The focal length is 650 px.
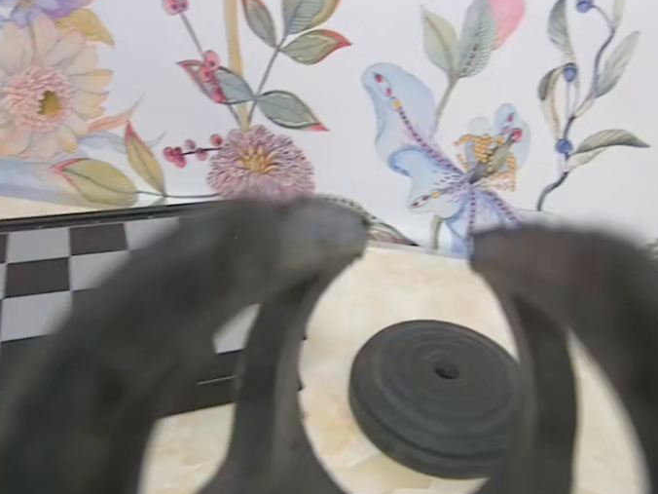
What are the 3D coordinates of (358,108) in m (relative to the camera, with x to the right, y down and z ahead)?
(0.026, -0.104, 0.519)

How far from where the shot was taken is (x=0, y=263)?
41.3 cm

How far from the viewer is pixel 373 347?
0.42 m

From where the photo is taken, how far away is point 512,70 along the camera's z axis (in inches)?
19.54

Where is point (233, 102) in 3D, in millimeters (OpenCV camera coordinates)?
(-74, -108, 523)

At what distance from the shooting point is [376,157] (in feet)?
1.76

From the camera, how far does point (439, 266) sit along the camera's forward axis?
53.6 centimetres

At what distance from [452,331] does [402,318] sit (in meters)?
0.05

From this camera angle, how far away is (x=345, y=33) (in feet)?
1.61

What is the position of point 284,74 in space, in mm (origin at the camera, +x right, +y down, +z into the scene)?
(-32, -126, 511)

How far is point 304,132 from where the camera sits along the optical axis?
0.53 m

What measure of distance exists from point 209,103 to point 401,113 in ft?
0.50

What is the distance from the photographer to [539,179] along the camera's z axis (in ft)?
1.76

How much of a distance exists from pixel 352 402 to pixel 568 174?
0.27m

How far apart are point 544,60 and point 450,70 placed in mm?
72

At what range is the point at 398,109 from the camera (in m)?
0.52
